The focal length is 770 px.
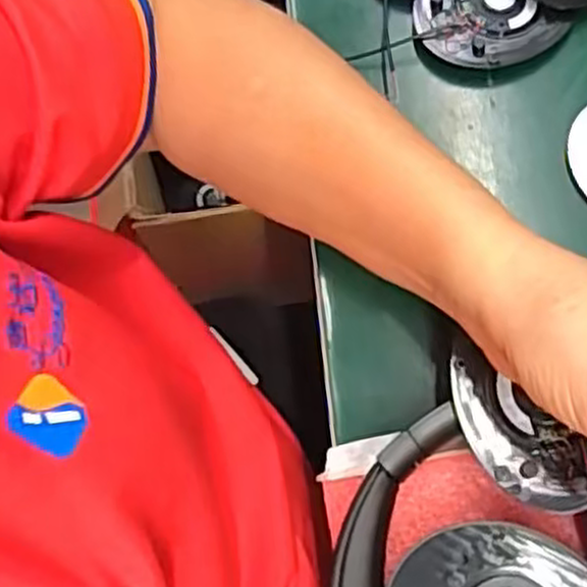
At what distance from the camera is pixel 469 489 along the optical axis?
0.315 m

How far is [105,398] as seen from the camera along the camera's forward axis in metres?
0.298

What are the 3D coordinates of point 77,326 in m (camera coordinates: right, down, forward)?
(-0.074, 0.010, 0.297)

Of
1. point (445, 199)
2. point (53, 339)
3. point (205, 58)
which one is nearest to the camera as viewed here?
point (445, 199)

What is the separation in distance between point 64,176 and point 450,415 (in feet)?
0.557

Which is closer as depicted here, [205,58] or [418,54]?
[205,58]

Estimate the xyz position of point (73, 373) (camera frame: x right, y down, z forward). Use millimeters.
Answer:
(-72, 25, 288)

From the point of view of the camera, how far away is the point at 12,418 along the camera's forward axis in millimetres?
262

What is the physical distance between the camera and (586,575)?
27.9 centimetres

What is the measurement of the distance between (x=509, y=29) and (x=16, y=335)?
0.790ft

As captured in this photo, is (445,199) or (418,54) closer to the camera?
(445,199)

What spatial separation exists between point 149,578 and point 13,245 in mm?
128

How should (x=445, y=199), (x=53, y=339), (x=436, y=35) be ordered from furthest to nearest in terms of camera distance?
(x=436, y=35), (x=53, y=339), (x=445, y=199)

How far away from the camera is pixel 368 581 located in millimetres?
294

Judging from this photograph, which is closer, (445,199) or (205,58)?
(445,199)

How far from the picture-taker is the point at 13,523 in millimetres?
257

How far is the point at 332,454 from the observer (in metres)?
0.331

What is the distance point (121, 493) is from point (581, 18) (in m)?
0.280

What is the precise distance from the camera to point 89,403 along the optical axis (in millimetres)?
290

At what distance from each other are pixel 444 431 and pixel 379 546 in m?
0.047

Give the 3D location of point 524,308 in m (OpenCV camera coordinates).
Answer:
(0.071, 0.005, 0.231)

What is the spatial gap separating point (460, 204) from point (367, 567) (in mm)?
138

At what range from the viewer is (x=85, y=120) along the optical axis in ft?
0.947
